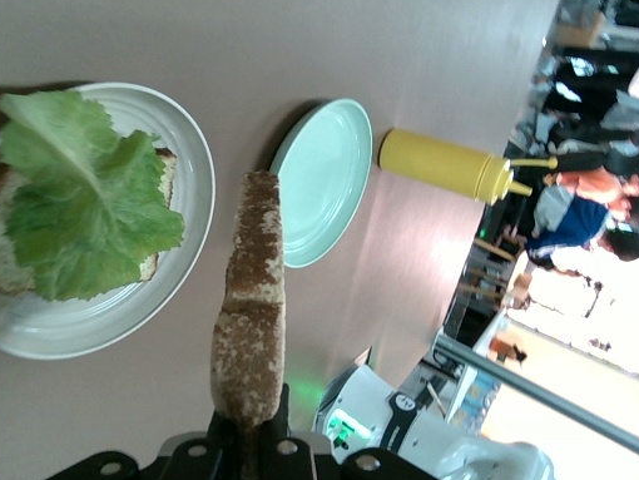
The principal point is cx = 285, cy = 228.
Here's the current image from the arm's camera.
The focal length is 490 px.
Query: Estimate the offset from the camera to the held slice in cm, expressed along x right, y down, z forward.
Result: (-1.0, 2.1, 14.5)
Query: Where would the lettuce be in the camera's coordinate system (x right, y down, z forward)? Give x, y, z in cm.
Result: (-12.6, -1.9, 29.9)
